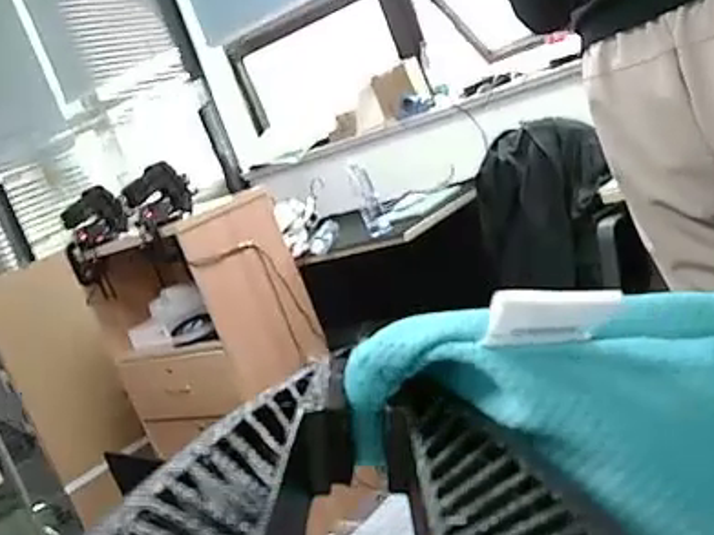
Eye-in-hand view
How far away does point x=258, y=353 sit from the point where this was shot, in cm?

230.6 cm.

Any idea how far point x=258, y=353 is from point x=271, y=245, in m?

0.313 m.

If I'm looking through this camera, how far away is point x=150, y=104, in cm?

380.3 cm.

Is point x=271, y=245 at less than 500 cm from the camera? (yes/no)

Yes.

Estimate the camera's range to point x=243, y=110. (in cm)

395.3 cm.

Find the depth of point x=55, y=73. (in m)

3.549 m.

